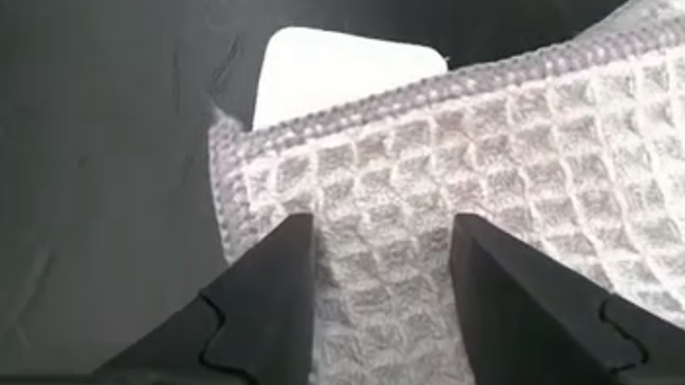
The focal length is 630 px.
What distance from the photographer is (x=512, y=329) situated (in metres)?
0.083

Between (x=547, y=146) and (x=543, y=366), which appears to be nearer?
(x=543, y=366)

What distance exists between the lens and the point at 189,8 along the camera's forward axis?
0.387 ft

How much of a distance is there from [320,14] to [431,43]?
0.072 feet

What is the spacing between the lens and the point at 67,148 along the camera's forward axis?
111 millimetres

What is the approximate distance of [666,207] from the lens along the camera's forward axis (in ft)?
0.387

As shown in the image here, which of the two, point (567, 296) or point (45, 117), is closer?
point (567, 296)

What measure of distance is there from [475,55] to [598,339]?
0.219 ft

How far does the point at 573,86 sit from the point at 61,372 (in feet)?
0.336

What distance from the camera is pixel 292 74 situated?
0.116 m

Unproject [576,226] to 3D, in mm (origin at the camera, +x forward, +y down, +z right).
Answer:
(117, 6, 43)

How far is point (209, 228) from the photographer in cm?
11.0

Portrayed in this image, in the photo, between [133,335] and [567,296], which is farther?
[133,335]

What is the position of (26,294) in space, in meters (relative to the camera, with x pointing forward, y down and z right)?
(0.105, 0.017, -0.053)

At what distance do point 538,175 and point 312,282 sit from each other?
0.160 ft

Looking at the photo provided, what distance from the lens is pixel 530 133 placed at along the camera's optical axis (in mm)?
117

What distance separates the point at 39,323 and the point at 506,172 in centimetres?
8.5

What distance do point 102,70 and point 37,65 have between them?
0.012 meters

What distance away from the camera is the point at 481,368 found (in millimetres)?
95

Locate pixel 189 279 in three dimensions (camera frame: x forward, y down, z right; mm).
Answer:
(107, 14, -26)

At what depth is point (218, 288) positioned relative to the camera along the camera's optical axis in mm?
78
